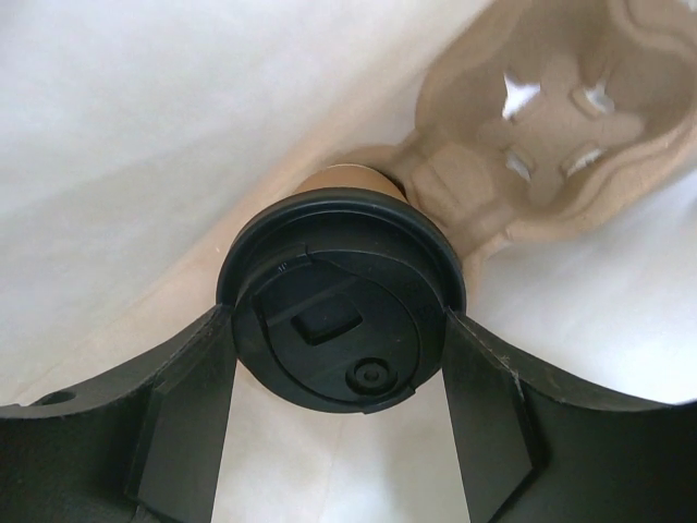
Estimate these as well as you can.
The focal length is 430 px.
**Question:** What is the distance between the camera and the surface at column 325, row 374 (centimetres)? A rough figure will do. Leave out the unit.
**Answer:** 15

**Question:** Can you tell how far the surface at column 505, row 451 is from the camera (centimetres)? A rough figure will do. Leave out the unit.
**Answer:** 9

**Question:** Which is at a greater distance from the camera, the surface at column 39, row 390 or the surface at column 384, row 240?
**Answer:** surface at column 39, row 390

**Question:** Depth estimate for the surface at column 450, row 303, please. In centimetres, please. A rough figure will do. Leave out the unit.
**Answer:** 14

**Question:** Find the depth of the surface at column 371, row 367. In centimetres, please. A rough figure will do. Leave out the unit.
**Answer:** 15

**Question:** How far away does the surface at column 369, row 351 sit from the point where this was shot (centimetres)? A rough figure will do. Leave out the unit.
**Answer:** 14

